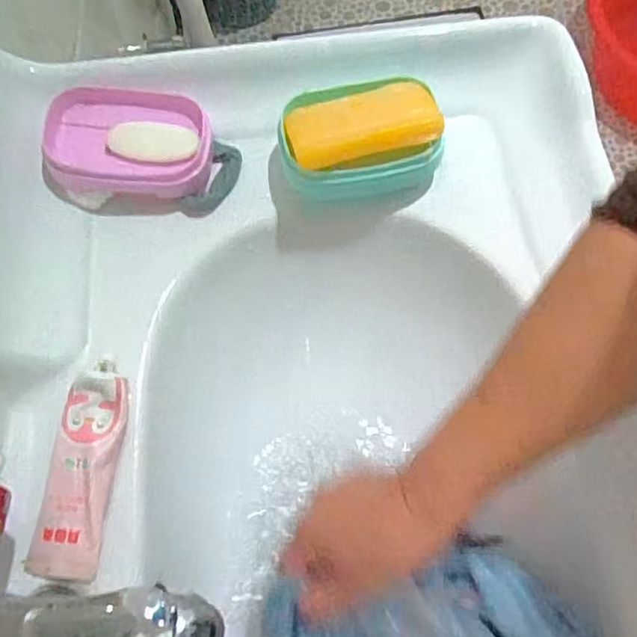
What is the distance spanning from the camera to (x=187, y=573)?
43.4cm

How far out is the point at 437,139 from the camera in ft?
1.323

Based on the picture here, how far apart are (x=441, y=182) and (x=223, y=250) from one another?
0.194 metres

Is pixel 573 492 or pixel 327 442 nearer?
pixel 573 492

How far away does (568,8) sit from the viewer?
1436 millimetres

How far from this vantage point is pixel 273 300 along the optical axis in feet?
1.560

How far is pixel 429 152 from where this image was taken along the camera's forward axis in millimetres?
409

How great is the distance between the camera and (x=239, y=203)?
445mm

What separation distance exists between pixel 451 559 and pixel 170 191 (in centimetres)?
31.3

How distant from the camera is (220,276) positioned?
461 millimetres

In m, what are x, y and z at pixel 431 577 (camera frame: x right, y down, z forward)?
(0.060, 0.137, 0.304)

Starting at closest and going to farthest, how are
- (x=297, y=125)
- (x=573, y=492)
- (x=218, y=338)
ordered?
(x=573, y=492), (x=297, y=125), (x=218, y=338)

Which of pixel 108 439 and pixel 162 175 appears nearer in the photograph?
pixel 108 439

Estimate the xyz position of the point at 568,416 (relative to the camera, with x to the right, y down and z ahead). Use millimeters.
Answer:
(124, 49, 286)

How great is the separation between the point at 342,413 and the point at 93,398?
8.11 inches

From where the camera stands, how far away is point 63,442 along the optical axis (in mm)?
370

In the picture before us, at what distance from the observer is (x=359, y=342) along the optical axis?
1.601 ft

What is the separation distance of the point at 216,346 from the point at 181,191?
4.98 inches

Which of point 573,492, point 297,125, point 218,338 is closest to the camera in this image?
point 573,492

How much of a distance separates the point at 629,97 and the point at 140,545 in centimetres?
143.3

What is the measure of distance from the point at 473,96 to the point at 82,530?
426 mm

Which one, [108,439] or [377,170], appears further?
[377,170]

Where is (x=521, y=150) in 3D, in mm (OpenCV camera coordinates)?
(167, -138, 473)
